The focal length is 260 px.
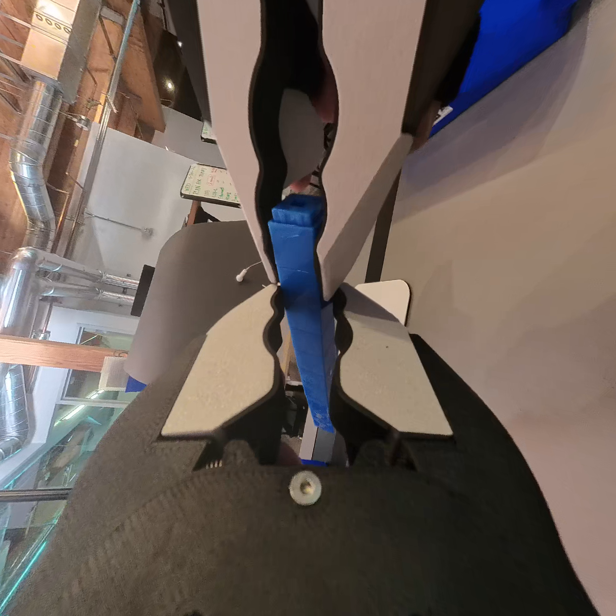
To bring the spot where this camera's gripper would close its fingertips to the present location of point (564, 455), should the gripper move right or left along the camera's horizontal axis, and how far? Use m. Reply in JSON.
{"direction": "right", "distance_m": 0.189}

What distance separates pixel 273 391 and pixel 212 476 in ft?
0.082

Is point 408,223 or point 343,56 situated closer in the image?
point 343,56

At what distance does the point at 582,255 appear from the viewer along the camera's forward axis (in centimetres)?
20.5

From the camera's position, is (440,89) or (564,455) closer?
(440,89)

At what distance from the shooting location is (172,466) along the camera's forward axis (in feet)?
0.183

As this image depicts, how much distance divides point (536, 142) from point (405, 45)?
297 mm

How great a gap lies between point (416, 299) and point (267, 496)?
1.152 feet

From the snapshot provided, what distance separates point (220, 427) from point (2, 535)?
18.229 feet

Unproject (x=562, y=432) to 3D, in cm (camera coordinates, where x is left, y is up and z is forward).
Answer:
(-19.1, -9.3, 19.4)

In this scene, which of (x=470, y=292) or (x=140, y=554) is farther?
(x=470, y=292)

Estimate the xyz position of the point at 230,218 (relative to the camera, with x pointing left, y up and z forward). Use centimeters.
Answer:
(127.5, 148.7, 426.9)

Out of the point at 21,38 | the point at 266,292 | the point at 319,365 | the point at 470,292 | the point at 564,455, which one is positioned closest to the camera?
the point at 266,292

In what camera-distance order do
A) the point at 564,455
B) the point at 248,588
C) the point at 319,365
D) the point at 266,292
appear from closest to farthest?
1. the point at 248,588
2. the point at 266,292
3. the point at 319,365
4. the point at 564,455

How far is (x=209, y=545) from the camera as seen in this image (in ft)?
0.138

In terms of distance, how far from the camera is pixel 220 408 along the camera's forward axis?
0.067m

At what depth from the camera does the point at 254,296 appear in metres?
0.113

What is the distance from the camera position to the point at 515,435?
221 millimetres

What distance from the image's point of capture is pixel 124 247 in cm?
392.6

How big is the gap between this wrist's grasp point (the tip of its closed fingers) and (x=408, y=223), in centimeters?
33.1

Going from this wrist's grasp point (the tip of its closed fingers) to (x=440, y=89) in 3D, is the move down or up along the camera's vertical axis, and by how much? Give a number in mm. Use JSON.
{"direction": "up", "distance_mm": 50}

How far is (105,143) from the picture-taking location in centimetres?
382.8

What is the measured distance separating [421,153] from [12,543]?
629.3 centimetres

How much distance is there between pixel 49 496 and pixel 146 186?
13.632 feet

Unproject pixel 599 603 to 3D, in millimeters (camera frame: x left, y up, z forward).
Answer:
(-183, -185, 162)

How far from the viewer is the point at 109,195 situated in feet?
12.636

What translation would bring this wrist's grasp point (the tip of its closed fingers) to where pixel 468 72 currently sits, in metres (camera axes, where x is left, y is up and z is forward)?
(-0.183, 0.259, 0.152)
